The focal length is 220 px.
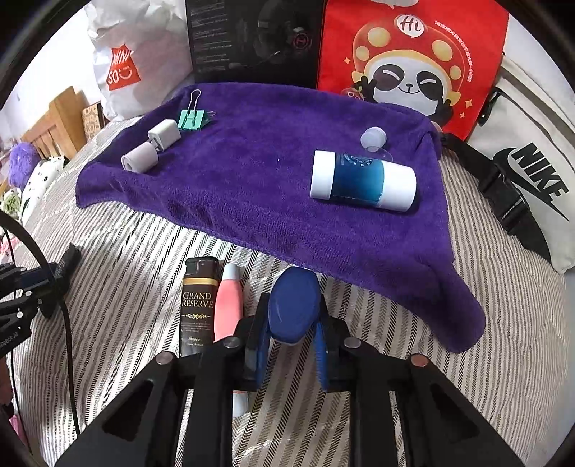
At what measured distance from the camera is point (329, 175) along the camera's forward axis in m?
0.140

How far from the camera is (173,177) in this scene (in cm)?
17.8

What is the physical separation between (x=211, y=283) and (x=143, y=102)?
0.369 metres

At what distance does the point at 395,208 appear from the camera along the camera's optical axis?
0.489 feet

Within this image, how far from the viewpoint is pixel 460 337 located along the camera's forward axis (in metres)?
0.099

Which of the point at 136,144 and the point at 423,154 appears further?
the point at 136,144

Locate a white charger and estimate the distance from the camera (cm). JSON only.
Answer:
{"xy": [164, 134], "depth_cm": 19.1}

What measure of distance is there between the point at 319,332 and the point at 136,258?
0.145 metres

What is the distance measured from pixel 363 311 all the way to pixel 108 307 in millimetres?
180

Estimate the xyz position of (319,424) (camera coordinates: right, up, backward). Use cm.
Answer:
(1.5, -9.7, -9.0)

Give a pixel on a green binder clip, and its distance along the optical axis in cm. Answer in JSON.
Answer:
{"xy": [194, 118], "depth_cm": 21.8}

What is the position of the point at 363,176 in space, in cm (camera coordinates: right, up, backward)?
(4.8, 4.6, -13.8)

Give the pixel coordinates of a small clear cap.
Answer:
(373, 137)

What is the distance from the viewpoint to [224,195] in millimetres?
121

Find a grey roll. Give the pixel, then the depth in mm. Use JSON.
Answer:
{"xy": [139, 157], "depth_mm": 163}

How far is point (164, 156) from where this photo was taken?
0.197 metres

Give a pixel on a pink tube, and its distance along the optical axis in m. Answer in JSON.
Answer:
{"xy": [229, 304], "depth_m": 0.115}

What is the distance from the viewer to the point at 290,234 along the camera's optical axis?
11.2cm

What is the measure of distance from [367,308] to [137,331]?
0.150 meters

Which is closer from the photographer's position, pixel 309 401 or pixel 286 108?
pixel 309 401

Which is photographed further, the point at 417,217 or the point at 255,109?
the point at 255,109

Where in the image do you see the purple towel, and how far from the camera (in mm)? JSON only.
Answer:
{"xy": [251, 194], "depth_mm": 167}

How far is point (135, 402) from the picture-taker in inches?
1.62
